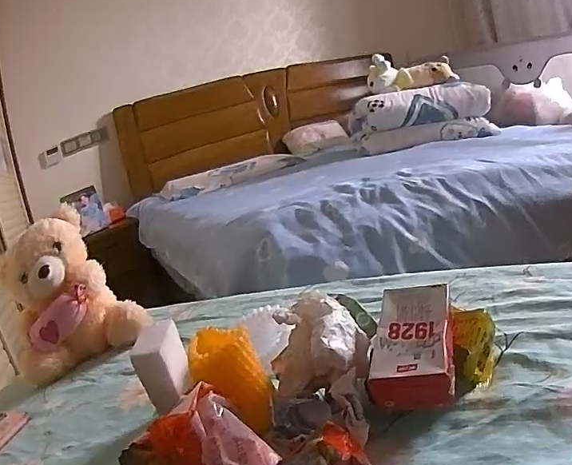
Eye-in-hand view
Has the point at <36, 450> got more than 57 centimeters of space between it and the camera?
A: Yes
B: No
Answer: B
Has the point at <47, 34> got more than 100 centimeters of space between it and the camera?
A: Yes
B: No
Answer: A
Has the point at <46, 184> got more than 600 centimeters of space between it and the camera?
A: Yes
B: No
Answer: B
Has the point at <81, 70> got more than 400 centimeters of space between it and the camera?
A: No
B: Yes
Answer: A
Has the point at <146, 167> got more than 360 centimeters of space between it and the camera?
A: Yes
B: No
Answer: B
